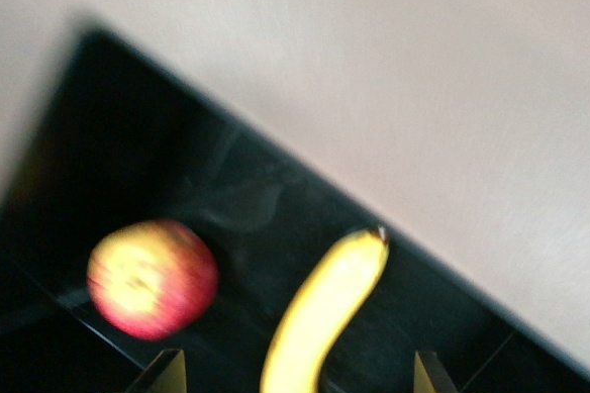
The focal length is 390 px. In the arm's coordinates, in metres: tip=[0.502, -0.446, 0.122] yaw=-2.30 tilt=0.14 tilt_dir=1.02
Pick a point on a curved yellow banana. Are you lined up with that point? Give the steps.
Curved yellow banana: pixel (318, 331)
Where the gripper would land: (327, 307)
Error right in the picture ≈ -0.007 m
Error up in the picture ≈ -0.017 m
Picture right, in the arm's axes = (cos(yaw), sin(yaw)) = (cos(-2.30), sin(-2.30)) = (-0.666, -0.746)
Picture up, in the arm's axes = (-sin(yaw), cos(yaw)) = (0.746, -0.666)
Move = error right × picture right + error up × picture up = -0.007 × (-0.666, -0.746) + (-0.017) × (0.746, -0.666) = (-0.008, 0.017) m
Goal = tip + move = (0.502, -0.446) + (-0.008, 0.017) = (0.494, -0.429) m
Length of the move = √((-0.008)² + 0.017²) = 0.019 m
Lined up (within 0.02 m)? 0.019 < 0.02, so yes
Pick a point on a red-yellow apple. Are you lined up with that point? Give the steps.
Red-yellow apple: pixel (153, 279)
Where the gripper would land: (327, 307)
Error right in the picture ≈ -0.105 m
Error up in the picture ≈ 0.023 m
Picture right, in the arm's axes = (cos(yaw), sin(yaw)) = (cos(-2.30), sin(-2.30)) = (-0.666, -0.746)
Picture up, in the arm's axes = (-sin(yaw), cos(yaw)) = (0.746, -0.666)
Move = error right × picture right + error up × picture up = -0.105 × (-0.666, -0.746) + 0.023 × (0.746, -0.666) = (0.087, 0.063) m
Goal = tip + move = (0.502, -0.446) + (0.087, 0.063) = (0.589, -0.383) m
Length of the move = √(0.087² + 0.063²) = 0.107 m
Lined up (within 0.02 m)? 0.107 ≥ 0.02, so no
